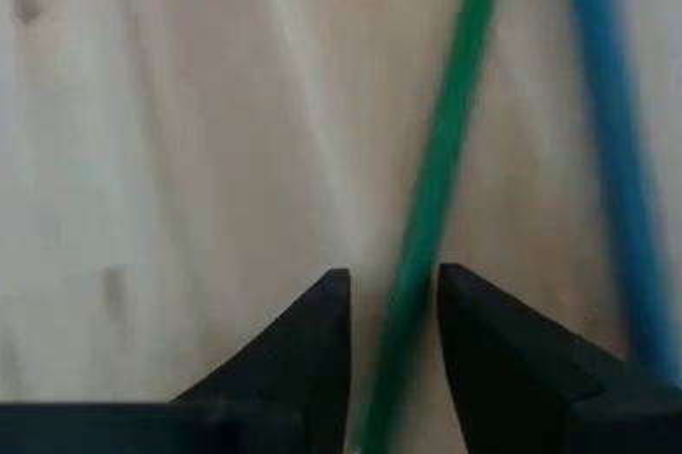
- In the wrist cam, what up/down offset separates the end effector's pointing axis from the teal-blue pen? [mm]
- up 34 millimeters
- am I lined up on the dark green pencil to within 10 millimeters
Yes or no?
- no
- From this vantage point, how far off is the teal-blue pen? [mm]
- 113 millimeters
